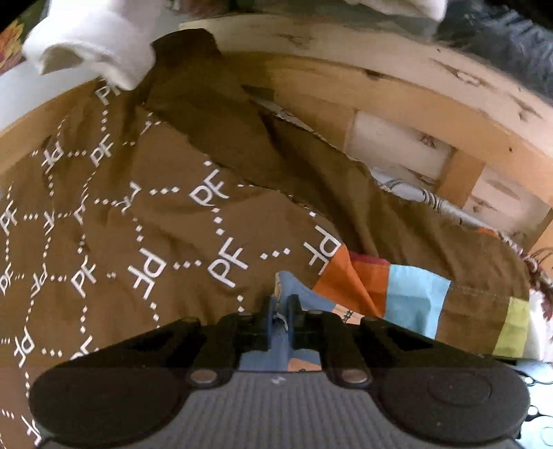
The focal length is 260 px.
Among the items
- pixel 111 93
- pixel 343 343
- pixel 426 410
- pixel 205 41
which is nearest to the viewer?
pixel 426 410

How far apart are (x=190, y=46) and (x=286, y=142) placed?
0.591 feet

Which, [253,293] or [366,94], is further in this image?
[366,94]

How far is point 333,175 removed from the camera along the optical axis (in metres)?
0.248

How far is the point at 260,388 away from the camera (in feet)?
0.186

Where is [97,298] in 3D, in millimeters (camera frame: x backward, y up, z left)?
(-185, -53, 165)

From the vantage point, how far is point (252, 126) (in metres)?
0.277

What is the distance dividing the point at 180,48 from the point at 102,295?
0.291m

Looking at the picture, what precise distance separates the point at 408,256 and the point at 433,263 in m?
0.027

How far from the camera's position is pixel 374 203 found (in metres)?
0.249

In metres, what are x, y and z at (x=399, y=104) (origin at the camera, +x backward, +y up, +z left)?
(-0.266, 0.171, -0.151)

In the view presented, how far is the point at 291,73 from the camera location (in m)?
0.303

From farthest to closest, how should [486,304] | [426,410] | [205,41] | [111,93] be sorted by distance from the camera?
[205,41]
[111,93]
[486,304]
[426,410]

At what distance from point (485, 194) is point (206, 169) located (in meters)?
0.360

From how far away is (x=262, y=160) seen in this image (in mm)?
271

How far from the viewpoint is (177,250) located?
199 mm

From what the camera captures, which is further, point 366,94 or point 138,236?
point 366,94

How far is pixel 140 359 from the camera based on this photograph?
0.064 meters

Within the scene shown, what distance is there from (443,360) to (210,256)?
177 millimetres

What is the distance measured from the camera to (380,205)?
248 mm

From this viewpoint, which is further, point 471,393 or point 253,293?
point 253,293

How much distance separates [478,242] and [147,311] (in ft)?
1.022

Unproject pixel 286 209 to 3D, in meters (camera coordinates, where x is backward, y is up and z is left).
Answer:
(-0.216, 0.026, -0.005)
